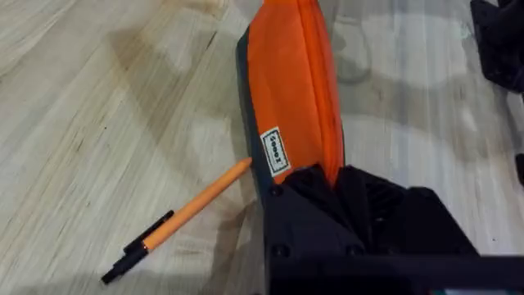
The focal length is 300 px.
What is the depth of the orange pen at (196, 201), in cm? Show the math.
Real span ≈ 14.5 cm
Edges: (102, 279), (250, 157)
Apparent span = √((250 − 102)² + (279 − 157)²) = 192 px
Depth = focal length × real span / apparent span = 300 × 14.5 / 192 = 22.7 cm
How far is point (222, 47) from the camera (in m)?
0.329
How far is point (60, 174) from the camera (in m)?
0.228
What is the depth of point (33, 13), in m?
0.283
